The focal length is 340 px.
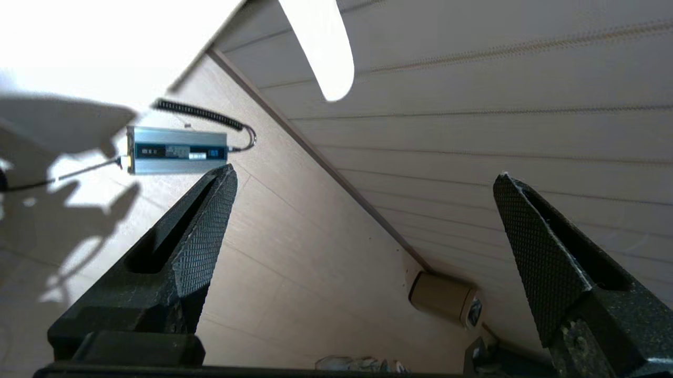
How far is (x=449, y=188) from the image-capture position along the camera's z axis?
2.862 feet

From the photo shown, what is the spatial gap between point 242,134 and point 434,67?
1.909 feet

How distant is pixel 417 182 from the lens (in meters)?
0.927

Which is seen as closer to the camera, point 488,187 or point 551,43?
point 551,43

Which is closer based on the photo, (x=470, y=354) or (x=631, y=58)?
(x=631, y=58)

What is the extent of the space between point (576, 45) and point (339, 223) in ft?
3.024

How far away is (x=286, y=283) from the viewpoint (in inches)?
43.61

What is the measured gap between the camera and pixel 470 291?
147.9 centimetres

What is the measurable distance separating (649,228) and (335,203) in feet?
2.729

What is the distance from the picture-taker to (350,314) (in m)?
1.332

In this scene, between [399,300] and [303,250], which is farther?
[399,300]

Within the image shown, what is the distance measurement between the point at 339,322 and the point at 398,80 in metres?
0.993

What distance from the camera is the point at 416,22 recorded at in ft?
1.630

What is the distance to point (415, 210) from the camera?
1.102 meters

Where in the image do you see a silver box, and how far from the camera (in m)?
(176, 150), 0.807 m

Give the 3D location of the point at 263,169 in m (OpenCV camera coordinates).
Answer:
(-0.218, -0.050, 1.005)

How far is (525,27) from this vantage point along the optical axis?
42.5 cm

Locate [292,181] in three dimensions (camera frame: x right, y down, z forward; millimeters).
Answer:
(-144, -16, 1075)
